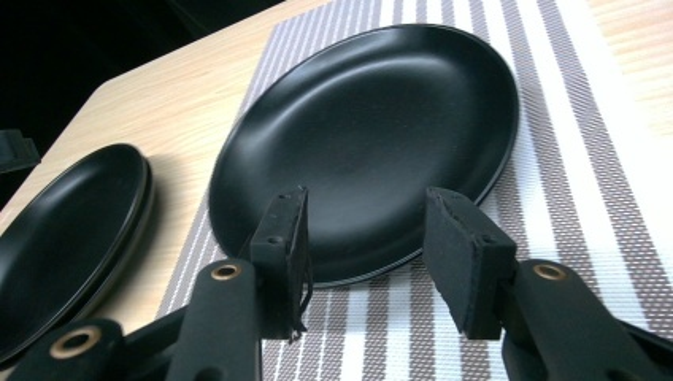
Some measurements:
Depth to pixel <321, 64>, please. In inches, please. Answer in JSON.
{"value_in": 11.7}
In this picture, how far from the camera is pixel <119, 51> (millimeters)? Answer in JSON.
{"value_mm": 1543}
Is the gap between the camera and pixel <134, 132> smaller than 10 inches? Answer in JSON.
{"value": false}
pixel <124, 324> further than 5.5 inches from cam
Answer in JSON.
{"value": true}
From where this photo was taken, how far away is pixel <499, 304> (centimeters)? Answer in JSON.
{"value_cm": 7.2}
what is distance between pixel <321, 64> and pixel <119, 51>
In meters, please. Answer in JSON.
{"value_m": 1.656}
